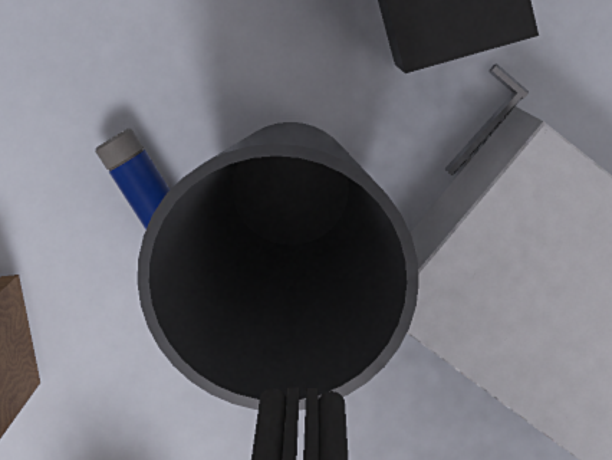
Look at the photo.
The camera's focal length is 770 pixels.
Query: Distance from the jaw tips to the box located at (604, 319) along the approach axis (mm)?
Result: Approximately 131 millimeters.
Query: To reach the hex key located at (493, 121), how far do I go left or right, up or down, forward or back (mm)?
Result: 67 millimeters right, 25 millimeters up and 167 millimeters forward to reach the hex key located at (493, 121).
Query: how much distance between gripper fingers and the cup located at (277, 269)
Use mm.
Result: Close to 146 millimeters.
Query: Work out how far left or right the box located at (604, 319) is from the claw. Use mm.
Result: That's 100 millimeters right.
